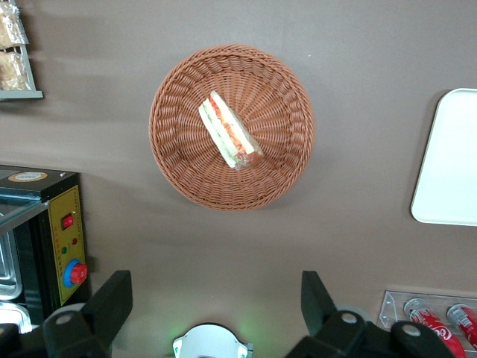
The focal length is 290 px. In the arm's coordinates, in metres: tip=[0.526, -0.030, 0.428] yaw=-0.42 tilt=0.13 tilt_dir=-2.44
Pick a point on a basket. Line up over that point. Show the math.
Basket: at (254, 82)
Where the gripper would land: (242, 162)
Error right in the picture ~ 0.018 m
Error up in the picture ~ 0.123 m
Picture right, in the arm's axes = (cos(yaw), sin(yaw)) = (cos(-0.42), sin(-0.42)) = (0.913, -0.408)
Picture up, in the arm's axes = (-sin(yaw), cos(yaw)) = (0.408, 0.913)
Move = error right * picture right + error up * picture up = 0.018 * (0.913, -0.408) + 0.123 * (0.408, 0.913) = (0.067, 0.105) m
Target = tip + move = (0.526, -0.030) + (0.067, 0.105) = (0.593, 0.075) m
Length of the move = sqrt(0.067**2 + 0.105**2) = 0.125 m
Lined up already (within 0.02 m)? 0.125 >= 0.02, so no
